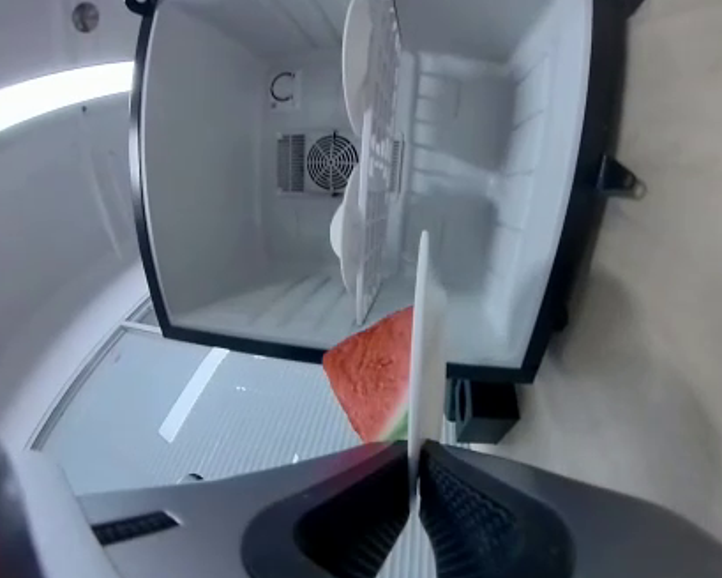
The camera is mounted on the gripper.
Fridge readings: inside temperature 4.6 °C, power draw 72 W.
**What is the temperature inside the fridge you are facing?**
The temperature inside the fridge is 4.6 °C.

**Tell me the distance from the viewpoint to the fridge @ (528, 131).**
Maybe 23.8 centimetres.

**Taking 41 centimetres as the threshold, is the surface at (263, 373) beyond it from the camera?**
yes

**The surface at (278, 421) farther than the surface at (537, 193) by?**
The surface at (278, 421) is farther by 60.1 centimetres.

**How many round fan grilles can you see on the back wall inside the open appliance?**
One

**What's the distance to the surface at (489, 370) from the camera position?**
23.7 centimetres from the camera.

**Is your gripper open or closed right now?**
Closed on a thin white object

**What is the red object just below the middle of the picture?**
A watermelon wedge

